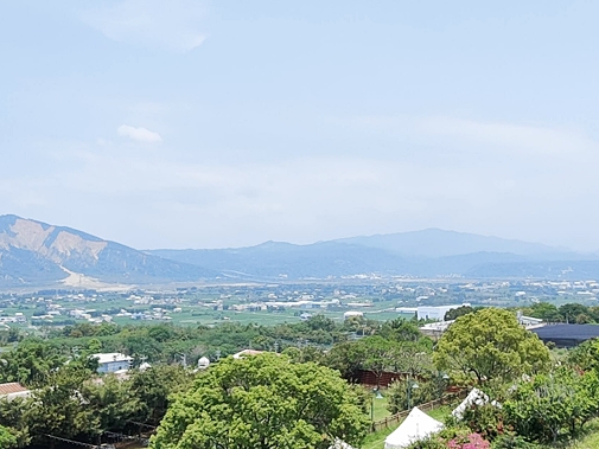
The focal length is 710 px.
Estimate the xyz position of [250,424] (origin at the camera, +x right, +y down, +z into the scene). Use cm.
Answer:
(-106, 446, 1600)

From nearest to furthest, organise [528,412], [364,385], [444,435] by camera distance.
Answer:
[444,435] → [528,412] → [364,385]

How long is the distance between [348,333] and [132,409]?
49152 millimetres

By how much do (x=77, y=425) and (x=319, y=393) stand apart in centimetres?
1525

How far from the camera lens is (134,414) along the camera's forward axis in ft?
103

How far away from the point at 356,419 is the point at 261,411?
276cm

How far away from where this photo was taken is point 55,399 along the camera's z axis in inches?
1135

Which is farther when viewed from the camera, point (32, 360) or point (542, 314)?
point (542, 314)

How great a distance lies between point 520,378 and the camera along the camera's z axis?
24932 millimetres

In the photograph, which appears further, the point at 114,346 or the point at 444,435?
the point at 114,346

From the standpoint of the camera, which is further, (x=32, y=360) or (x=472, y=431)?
(x=32, y=360)

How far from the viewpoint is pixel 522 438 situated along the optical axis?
14.5m

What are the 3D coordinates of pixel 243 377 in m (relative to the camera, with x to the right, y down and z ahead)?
(-1.32, 3.69, 17.27)

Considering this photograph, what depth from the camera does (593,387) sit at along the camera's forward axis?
19445mm

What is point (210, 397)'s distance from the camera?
55.3ft

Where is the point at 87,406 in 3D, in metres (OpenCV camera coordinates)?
(-8.66, 7.48, 29.64)

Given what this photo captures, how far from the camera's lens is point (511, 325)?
90.5 ft

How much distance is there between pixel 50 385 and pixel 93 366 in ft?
20.0

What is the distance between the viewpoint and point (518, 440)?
1418cm

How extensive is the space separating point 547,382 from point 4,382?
3515 centimetres

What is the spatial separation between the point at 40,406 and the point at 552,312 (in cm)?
6287

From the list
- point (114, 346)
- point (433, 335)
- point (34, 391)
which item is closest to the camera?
point (34, 391)

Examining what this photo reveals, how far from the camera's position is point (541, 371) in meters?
26.3
